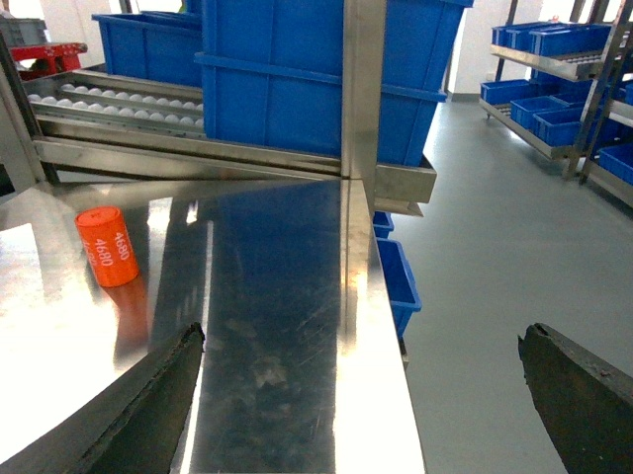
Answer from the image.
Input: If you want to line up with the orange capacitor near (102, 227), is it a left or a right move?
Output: left
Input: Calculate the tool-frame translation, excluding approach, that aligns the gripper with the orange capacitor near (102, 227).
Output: 25.0 centimeters left; 12.4 centimeters down
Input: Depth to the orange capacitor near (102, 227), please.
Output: about 42.1 centimeters
